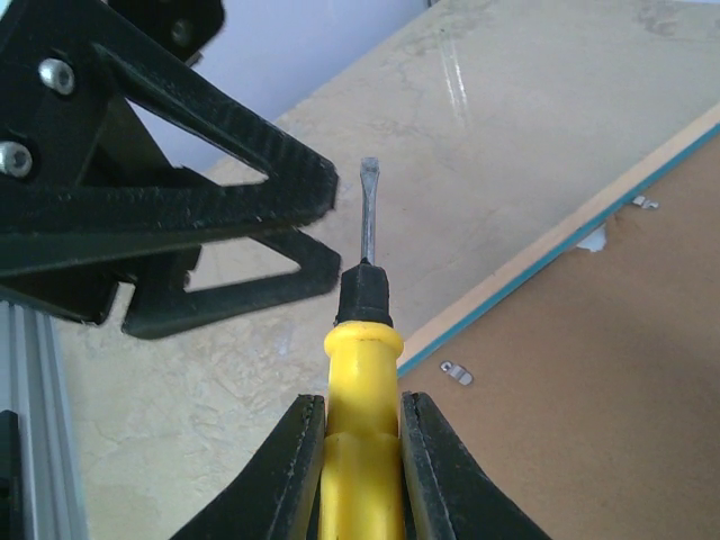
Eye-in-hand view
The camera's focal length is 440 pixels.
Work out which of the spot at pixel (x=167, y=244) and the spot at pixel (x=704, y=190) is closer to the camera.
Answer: The spot at pixel (x=167, y=244)
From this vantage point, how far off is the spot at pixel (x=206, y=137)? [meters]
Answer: ~0.103m
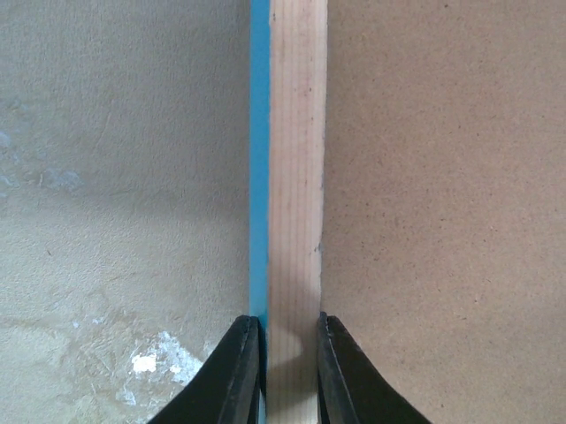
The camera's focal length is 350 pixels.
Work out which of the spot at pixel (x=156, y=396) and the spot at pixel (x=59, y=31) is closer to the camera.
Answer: The spot at pixel (x=59, y=31)
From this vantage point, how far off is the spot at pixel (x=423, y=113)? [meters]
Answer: ~0.163m
